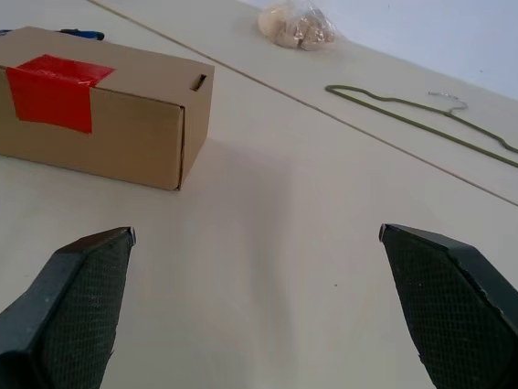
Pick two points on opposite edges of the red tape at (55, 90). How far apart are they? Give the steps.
Physical size ≈ 4.0 cm
Endpoints: (49, 123), (62, 59)
Size in pixels = √((62 - 49)² + (123 - 59)²) = 65 px
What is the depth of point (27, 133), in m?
0.214
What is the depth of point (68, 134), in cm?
21.1
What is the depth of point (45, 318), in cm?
5.9
